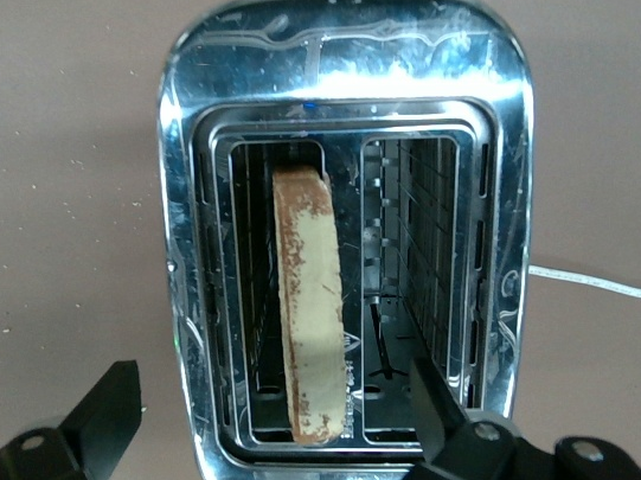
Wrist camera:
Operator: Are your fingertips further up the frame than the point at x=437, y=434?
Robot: Yes.
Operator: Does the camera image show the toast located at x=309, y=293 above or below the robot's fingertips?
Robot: Above.
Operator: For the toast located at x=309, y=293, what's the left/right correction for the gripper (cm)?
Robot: 1.2cm to the right.
